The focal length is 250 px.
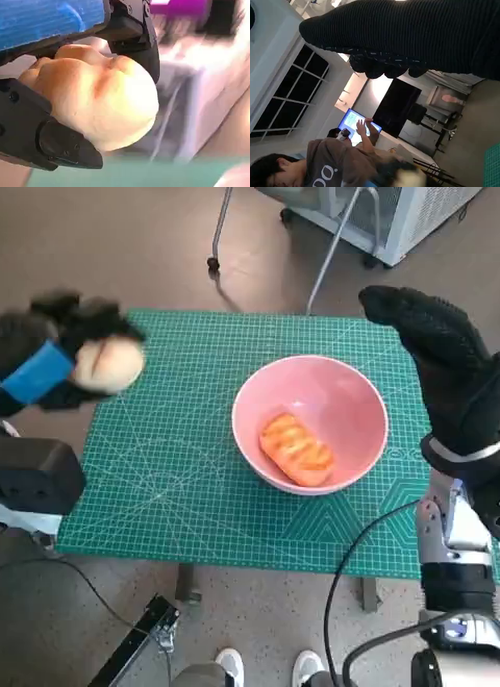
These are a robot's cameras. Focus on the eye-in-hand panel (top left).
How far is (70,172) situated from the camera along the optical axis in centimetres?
47.0

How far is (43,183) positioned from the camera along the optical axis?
1.407 feet

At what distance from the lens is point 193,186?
1.500ft

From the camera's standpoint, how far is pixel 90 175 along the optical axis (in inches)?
18.18
